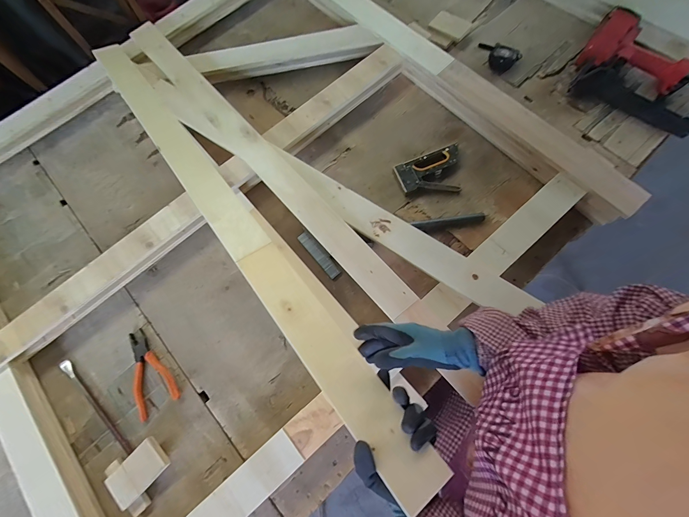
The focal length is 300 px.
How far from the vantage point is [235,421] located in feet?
2.092

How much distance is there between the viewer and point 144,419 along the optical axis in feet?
2.118

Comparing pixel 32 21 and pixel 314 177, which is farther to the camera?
pixel 32 21

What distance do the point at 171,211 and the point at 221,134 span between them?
0.220 m

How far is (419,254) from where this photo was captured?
63.2 centimetres

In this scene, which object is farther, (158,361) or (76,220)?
(76,220)

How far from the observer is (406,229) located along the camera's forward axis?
64.6 cm

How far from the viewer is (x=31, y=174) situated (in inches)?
33.18

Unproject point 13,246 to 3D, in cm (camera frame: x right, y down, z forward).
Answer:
(-86.1, -3.2, 78.9)

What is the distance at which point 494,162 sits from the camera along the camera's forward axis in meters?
0.775

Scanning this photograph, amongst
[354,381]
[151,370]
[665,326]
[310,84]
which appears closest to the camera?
[665,326]

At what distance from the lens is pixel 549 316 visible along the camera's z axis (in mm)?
369

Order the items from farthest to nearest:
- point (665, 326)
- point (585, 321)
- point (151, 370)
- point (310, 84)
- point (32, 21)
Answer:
point (32, 21) → point (310, 84) → point (151, 370) → point (585, 321) → point (665, 326)

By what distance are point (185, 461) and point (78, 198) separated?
2.353 ft

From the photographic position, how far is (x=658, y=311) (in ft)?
1.011

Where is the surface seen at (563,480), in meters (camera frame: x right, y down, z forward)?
(0.159, 0.161, 0.220)

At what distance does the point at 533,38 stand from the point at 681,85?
407 mm

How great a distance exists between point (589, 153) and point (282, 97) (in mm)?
783

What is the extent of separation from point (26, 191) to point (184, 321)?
0.615 meters

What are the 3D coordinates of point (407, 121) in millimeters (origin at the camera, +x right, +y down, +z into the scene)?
(165, -358, 795)

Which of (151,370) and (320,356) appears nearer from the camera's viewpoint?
(320,356)

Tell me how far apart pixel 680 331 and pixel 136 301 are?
35.67 inches

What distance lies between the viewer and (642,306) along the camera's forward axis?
31.9cm
